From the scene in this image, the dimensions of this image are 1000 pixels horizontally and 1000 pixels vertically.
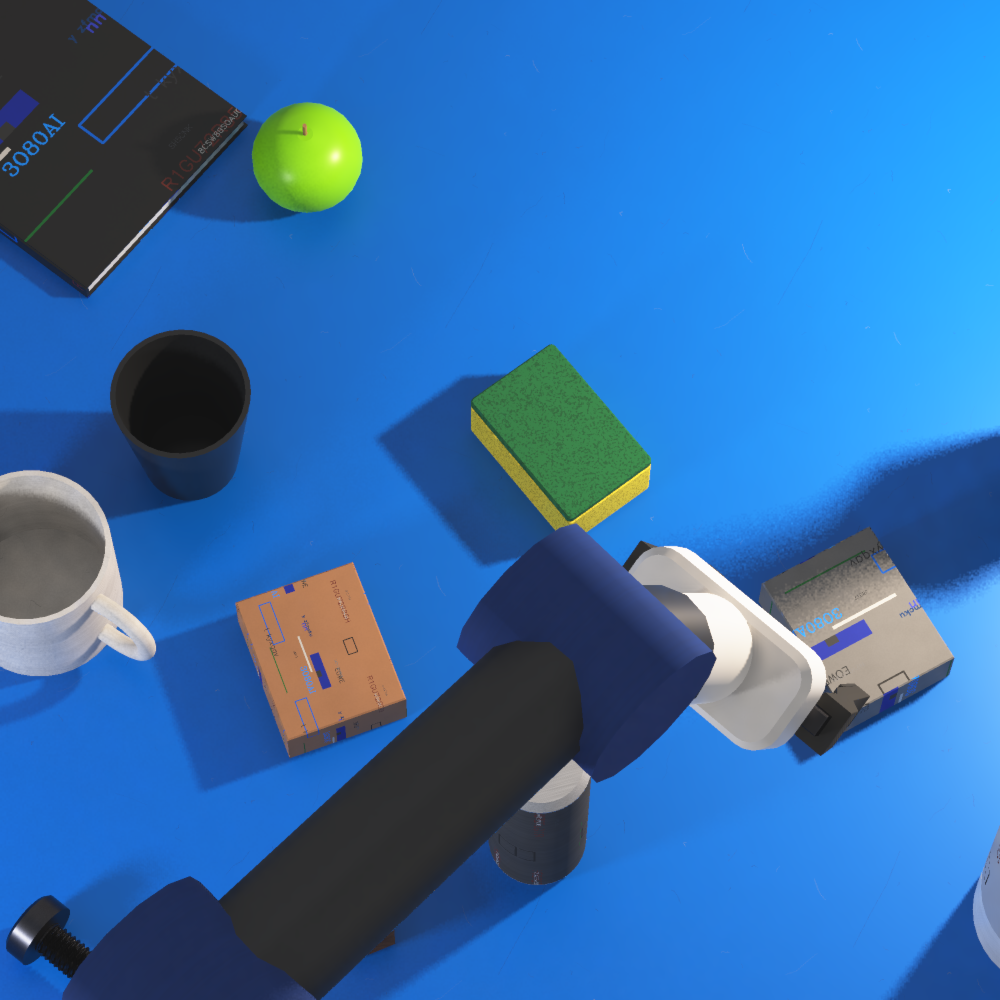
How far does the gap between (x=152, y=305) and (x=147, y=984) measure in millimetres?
874

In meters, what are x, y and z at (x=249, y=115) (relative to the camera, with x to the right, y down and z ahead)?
(-0.147, -0.225, 2.383)

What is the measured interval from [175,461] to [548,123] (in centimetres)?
33.4

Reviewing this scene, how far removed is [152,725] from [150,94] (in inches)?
15.20

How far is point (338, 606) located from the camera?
223.3 cm

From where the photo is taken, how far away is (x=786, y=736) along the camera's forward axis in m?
1.770

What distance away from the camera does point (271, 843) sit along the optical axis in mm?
2213

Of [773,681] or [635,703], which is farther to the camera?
[773,681]

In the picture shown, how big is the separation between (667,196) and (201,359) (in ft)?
0.992

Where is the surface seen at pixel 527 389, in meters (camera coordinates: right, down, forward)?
(0.015, -0.062, 2.273)

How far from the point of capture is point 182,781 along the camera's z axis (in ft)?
7.303

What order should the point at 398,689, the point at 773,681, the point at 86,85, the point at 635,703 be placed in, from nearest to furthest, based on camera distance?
the point at 635,703, the point at 773,681, the point at 398,689, the point at 86,85

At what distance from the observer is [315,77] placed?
7.850ft

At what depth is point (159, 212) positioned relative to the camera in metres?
2.354

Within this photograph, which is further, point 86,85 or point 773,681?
point 86,85

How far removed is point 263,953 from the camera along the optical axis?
1.534m

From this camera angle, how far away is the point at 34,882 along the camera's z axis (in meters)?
2.203
